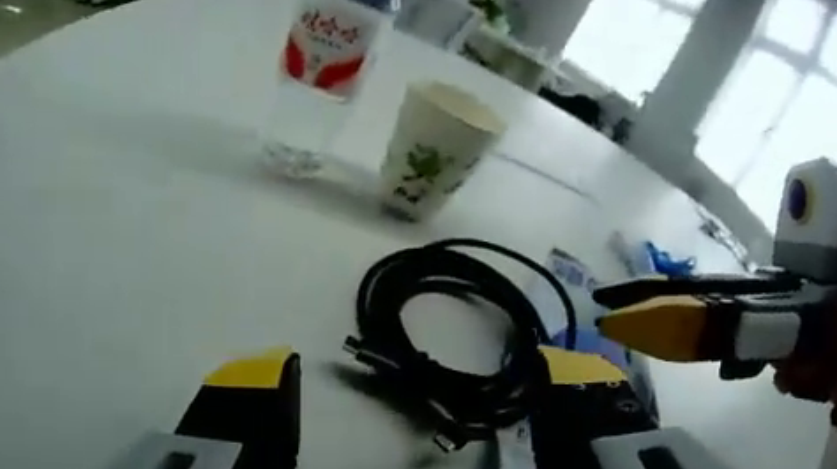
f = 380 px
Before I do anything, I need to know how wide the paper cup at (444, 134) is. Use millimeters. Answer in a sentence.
Edge to edge, the paper cup at (444, 134) spans 54 mm.
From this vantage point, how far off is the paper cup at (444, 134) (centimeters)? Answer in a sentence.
The paper cup at (444, 134) sits 21.5 cm from the camera.
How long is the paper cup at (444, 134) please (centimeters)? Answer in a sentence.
Along its longest axis, the paper cup at (444, 134) measures 9.8 cm.
